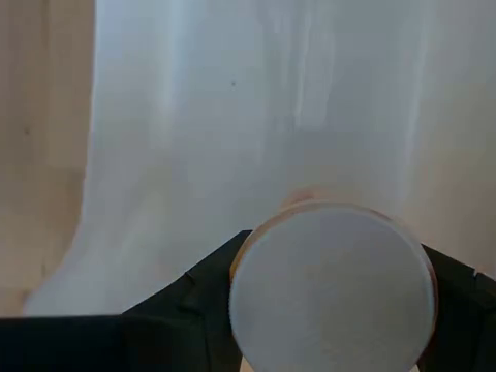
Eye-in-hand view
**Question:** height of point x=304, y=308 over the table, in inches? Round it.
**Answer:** Roughly 4 inches.

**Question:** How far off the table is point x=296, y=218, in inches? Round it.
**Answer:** Roughly 4 inches.

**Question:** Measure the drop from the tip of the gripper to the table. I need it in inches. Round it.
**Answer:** Roughly 2 inches.

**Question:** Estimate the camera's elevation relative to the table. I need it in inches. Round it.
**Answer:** Roughly 7 inches.

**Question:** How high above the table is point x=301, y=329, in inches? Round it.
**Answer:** Roughly 4 inches.

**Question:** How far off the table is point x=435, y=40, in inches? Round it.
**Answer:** Roughly 0 inches.

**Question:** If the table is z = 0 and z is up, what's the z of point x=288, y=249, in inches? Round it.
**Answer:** Roughly 4 inches.

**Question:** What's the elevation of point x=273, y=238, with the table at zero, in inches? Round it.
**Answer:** Roughly 4 inches.

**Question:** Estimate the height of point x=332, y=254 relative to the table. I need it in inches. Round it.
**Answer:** Roughly 4 inches.

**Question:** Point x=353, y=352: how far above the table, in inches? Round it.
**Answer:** Roughly 4 inches.

